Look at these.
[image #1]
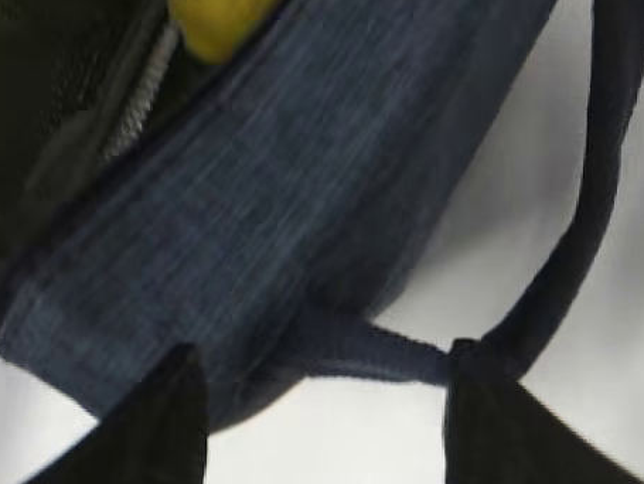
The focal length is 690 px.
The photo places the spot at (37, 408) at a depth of 42.2 cm.
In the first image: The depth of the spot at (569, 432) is 8.6 cm.
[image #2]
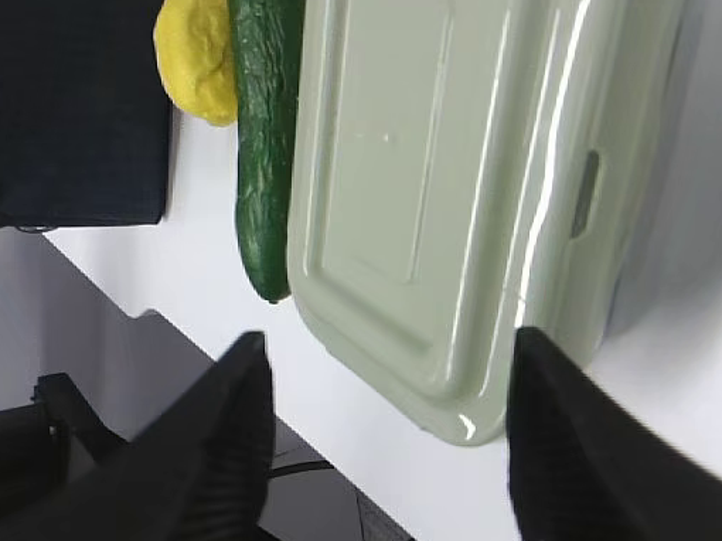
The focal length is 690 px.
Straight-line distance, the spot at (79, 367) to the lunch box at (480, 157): 92.0 cm.
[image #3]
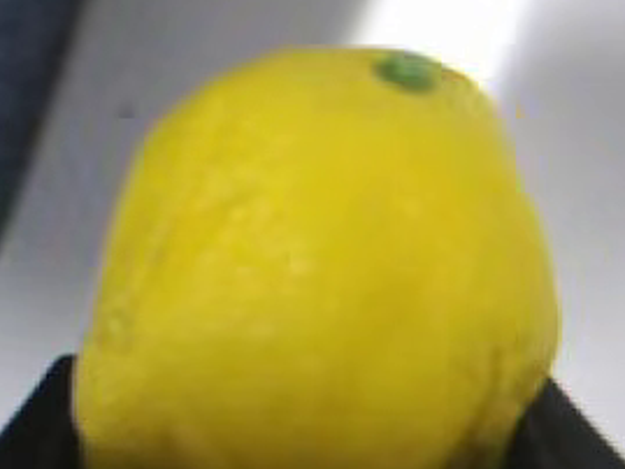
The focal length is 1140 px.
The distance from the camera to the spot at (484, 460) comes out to 9.9 cm.
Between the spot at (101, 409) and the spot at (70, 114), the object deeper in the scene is the spot at (70, 114).
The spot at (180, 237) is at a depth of 9.1 cm.
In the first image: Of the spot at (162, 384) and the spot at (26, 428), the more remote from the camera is the spot at (26, 428).
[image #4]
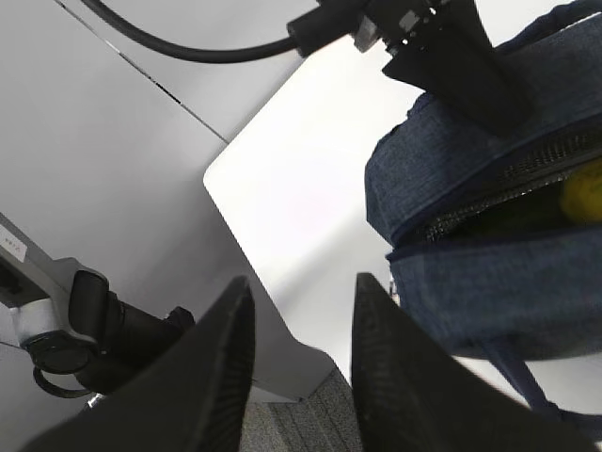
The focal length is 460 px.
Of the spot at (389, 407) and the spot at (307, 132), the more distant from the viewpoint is the spot at (307, 132).
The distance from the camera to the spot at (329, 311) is 50.5 cm.
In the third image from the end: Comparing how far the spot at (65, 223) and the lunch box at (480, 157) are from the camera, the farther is the spot at (65, 223).
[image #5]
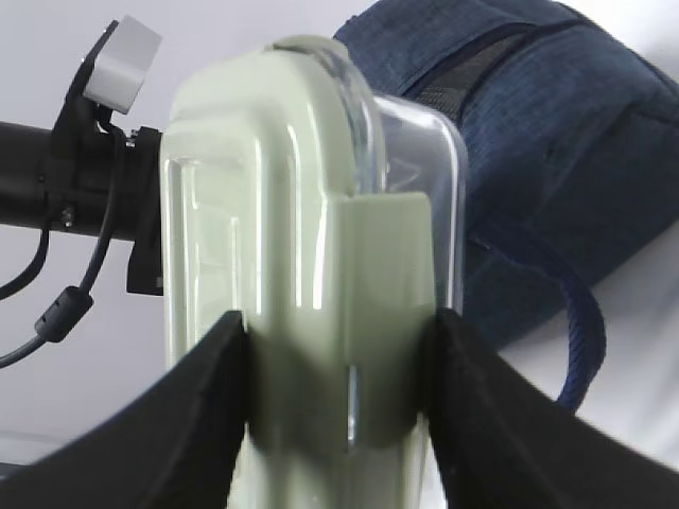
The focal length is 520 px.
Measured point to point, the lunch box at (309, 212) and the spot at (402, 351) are 3.0 cm apart.
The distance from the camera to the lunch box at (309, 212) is 8.8 cm.
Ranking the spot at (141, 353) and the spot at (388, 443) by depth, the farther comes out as the spot at (141, 353).
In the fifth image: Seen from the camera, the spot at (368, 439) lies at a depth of 9.2 cm.
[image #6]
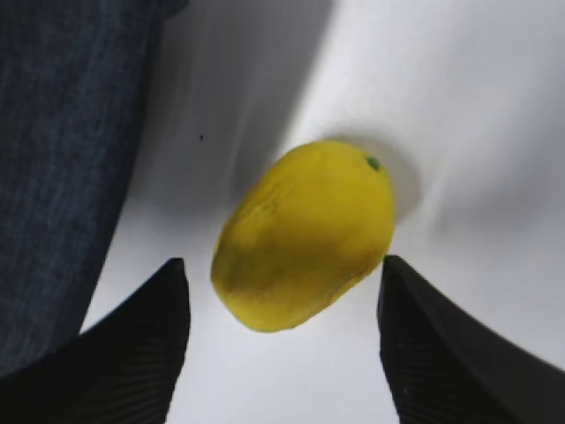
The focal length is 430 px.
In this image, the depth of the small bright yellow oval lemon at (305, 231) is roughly 12.0 cm.
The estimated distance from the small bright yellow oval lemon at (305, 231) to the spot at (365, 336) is 7.0 cm.
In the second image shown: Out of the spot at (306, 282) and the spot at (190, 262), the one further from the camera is the spot at (190, 262).
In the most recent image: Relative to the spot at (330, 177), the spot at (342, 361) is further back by 5.4 cm.
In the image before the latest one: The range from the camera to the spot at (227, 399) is 9.3 cm.
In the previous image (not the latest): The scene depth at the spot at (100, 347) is 79.0 cm.
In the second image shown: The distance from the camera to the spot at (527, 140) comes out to 14.0 cm.
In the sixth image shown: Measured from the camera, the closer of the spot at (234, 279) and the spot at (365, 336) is the spot at (234, 279).
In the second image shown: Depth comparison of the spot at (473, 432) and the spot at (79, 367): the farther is the spot at (79, 367).
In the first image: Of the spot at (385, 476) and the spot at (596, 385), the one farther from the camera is the spot at (385, 476).
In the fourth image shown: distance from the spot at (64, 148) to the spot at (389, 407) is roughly 73.7 cm
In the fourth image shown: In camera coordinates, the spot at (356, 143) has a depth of 61.4 cm.
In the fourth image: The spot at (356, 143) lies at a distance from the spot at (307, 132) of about 10.7 cm.
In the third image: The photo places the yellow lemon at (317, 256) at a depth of 8.8 cm.
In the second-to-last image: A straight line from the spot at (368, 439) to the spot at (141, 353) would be 78.9 cm long.
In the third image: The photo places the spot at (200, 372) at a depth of 8.9 cm.
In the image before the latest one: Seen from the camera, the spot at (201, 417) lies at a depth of 7.8 cm.
